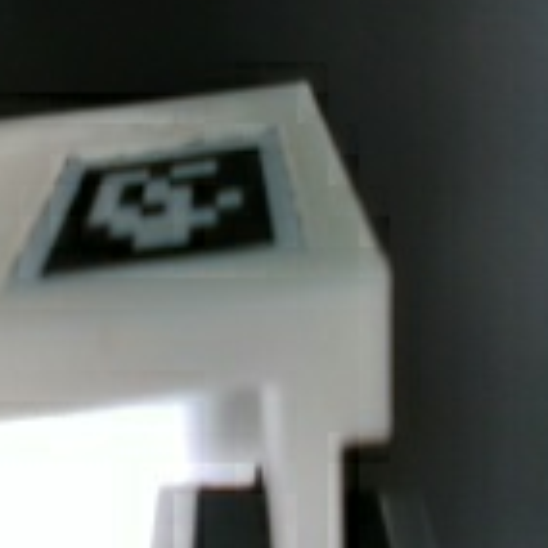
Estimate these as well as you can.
Prompt: What is the distance between the camera and the spot at pixel (x=434, y=383)? Give it in inches.
Response: 5.4

Prompt: Determine the distance from the spot at pixel (x=495, y=94) to the spot at pixel (x=503, y=341). Give it in inches.
Response: 1.2

Prompt: Could you estimate how far the spot at pixel (x=503, y=187) is from the camera? Give it in inches.
Response: 5.2

Prompt: Estimate the distance that separates the spot at pixel (x=434, y=383) and the spot at pixel (x=125, y=13). Give it in inches.
Response: 3.1

